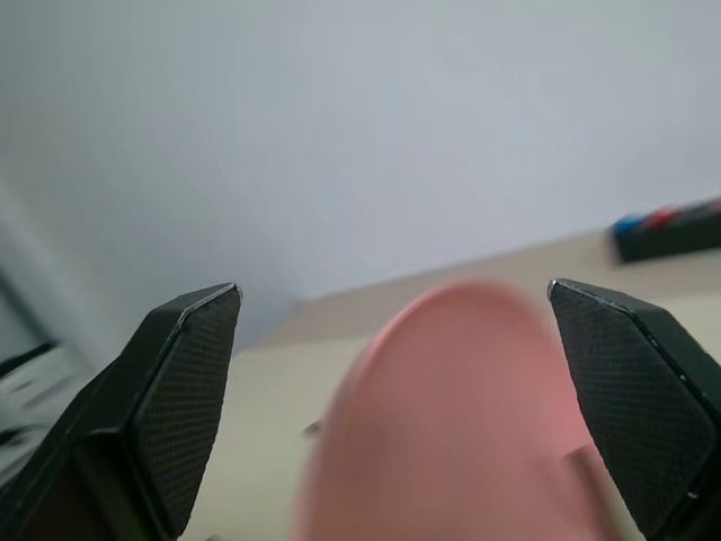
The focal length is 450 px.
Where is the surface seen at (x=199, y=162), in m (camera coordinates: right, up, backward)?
(-0.298, 0.206, -0.852)

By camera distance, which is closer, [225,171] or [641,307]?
[641,307]

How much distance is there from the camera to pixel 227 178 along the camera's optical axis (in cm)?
84.4

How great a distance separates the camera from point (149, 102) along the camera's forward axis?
2.746 ft

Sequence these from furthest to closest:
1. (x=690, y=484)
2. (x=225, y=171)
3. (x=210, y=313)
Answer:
(x=225, y=171)
(x=210, y=313)
(x=690, y=484)

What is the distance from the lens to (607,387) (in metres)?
0.078

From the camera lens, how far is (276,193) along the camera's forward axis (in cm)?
81.9

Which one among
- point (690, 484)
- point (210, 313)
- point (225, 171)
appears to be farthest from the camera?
point (225, 171)

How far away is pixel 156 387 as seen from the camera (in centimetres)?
6.0

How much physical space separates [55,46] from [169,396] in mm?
1077

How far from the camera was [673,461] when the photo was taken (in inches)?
2.43

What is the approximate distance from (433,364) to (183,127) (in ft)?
2.780

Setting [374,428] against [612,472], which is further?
[374,428]

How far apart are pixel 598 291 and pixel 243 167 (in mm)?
798

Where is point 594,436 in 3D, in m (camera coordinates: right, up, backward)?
(0.045, -0.031, -0.082)

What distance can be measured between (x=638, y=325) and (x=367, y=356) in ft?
0.201

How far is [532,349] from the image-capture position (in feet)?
0.439

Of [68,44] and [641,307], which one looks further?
[68,44]

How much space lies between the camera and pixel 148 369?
61mm

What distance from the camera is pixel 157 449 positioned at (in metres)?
0.060

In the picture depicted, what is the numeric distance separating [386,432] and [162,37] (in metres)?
0.874

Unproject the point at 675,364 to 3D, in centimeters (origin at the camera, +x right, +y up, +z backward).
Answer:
(4.5, -1.3, -6.2)

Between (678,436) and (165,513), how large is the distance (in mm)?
73
